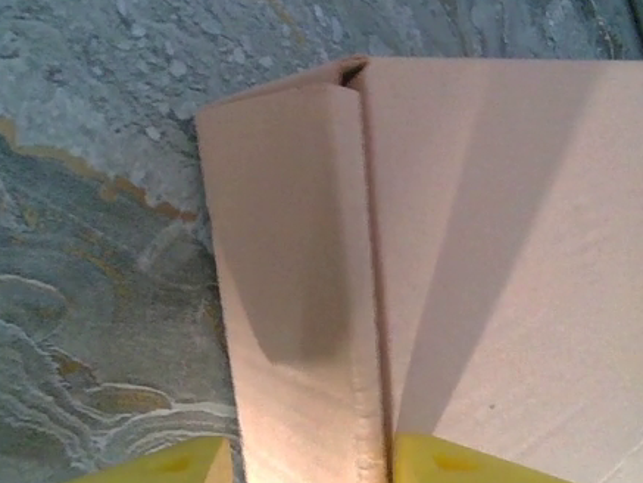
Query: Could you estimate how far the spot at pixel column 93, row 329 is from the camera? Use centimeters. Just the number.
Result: 10.0
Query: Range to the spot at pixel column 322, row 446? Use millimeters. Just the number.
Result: 94
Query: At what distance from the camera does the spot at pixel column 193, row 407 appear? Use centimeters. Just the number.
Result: 11.5
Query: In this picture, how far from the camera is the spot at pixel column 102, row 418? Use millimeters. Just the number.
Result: 102
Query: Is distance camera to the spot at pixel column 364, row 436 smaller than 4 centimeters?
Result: No
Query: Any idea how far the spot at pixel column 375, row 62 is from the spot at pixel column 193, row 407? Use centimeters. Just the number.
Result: 7.5
